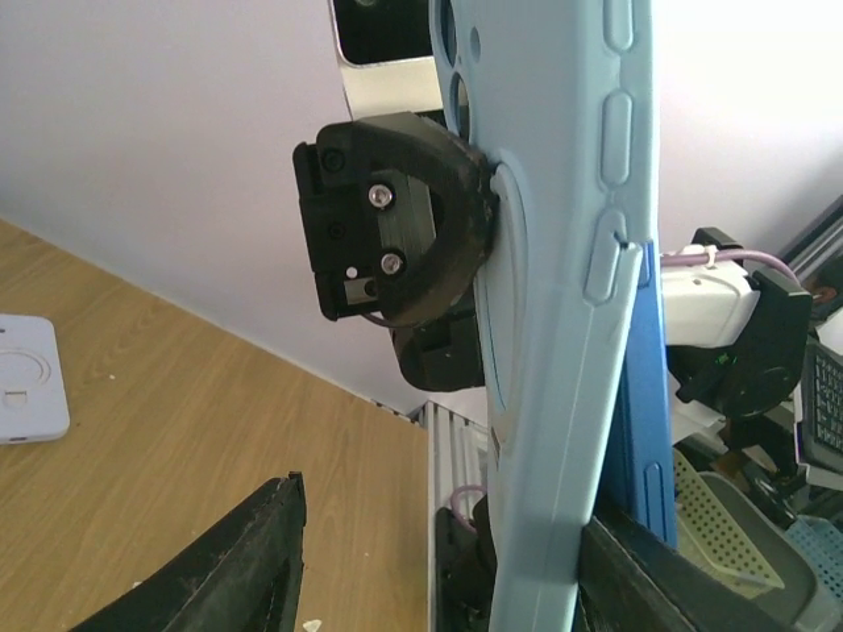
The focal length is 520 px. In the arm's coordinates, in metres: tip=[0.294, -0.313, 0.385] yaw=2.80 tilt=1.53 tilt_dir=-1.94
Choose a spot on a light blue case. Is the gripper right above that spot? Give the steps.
Light blue case: at (555, 75)
Spot straight below the gripper: (423, 506)
Error right in the image ≈ -0.021 m (as if seen from straight overhead; perspective puts the point's pixel right of the landing spot)
Error up in the image ≈ 0.012 m
Image right, in the arm's axes = (cos(yaw), sin(yaw)) = (cos(2.80), sin(2.80)) = (-0.942, 0.335)
Image up, in the arm's axes = (-sin(yaw), cos(yaw)) = (-0.335, -0.942)
Move = error right · image right + error up · image up = -0.021 · (-0.942, 0.335) + 0.012 · (-0.335, -0.942) = (0.016, -0.018) m
Target = tip + move = (0.294, -0.313) + (0.016, -0.018) = (0.310, -0.331) m
Length of the move = √(0.016² + (-0.018)²) = 0.024 m
Lined up (within 0.02 m)? 0.024 ≥ 0.02, so no
